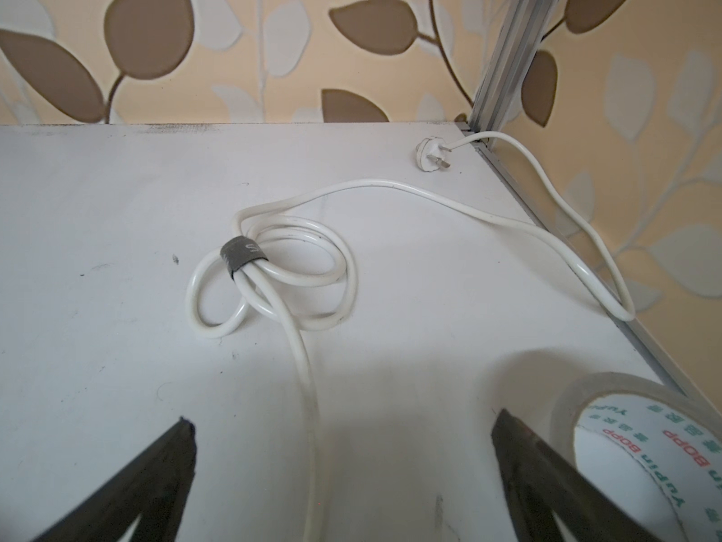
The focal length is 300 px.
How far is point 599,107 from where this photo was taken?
293 millimetres

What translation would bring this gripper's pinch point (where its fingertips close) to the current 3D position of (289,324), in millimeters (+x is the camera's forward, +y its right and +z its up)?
(77, -36, 20)

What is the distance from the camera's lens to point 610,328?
0.237 meters

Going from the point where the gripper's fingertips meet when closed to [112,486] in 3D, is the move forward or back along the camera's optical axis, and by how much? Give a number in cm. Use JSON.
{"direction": "back", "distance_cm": 2.9}

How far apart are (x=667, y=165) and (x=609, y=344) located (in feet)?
0.454

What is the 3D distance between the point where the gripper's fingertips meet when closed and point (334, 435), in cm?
7.8

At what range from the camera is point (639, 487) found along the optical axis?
0.529 ft

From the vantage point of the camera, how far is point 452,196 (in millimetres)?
320

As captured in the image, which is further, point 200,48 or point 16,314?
point 200,48

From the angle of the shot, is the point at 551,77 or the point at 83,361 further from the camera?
the point at 551,77

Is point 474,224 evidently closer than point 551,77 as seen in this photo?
Yes

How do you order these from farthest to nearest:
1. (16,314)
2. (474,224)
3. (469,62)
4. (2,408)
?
(469,62) → (474,224) → (16,314) → (2,408)

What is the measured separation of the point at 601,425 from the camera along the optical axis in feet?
0.534

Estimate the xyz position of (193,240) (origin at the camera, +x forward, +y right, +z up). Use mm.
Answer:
(241, -139, 23)

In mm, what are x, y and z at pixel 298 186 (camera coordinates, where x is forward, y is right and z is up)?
(304, -64, 80)

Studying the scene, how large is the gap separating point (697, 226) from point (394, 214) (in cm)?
21.6

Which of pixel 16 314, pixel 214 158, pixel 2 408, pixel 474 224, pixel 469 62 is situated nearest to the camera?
pixel 2 408

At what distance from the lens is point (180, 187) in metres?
0.287

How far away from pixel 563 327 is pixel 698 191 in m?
0.130

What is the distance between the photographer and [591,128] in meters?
0.300

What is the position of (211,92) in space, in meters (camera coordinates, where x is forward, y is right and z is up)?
(0.365, -0.188, 0.208)

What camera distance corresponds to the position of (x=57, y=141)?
0.323 meters

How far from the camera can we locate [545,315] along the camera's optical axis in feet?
0.768

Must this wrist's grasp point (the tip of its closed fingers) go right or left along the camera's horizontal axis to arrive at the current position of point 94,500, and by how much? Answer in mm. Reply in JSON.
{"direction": "left", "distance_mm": 53}

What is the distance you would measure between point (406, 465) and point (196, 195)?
0.889 ft

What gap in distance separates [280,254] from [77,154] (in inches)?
10.88

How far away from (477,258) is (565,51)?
0.788ft
